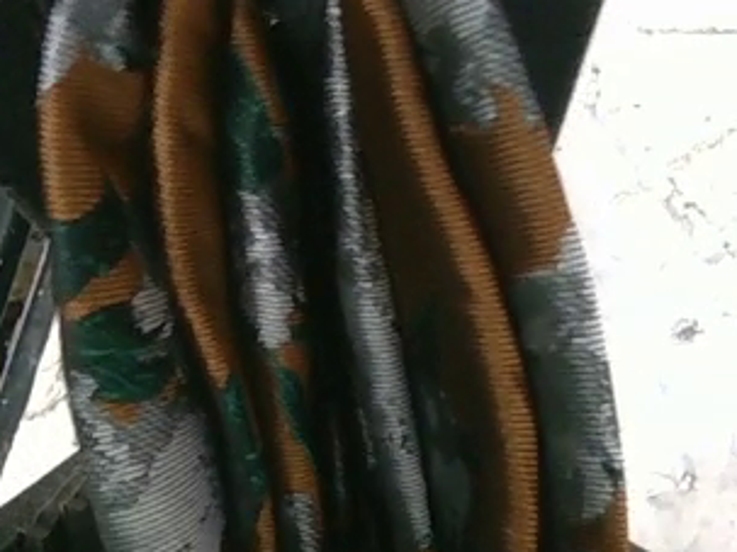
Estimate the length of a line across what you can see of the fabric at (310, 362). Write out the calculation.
True size: about 3.8 cm
Edge pixels: (68, 397), (600, 321)
Apparent size = sqrt((600 - 68)^2 + (397 - 321)^2) = 537 px
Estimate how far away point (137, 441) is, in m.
0.07
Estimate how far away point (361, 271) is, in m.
0.07
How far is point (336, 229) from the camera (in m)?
0.08
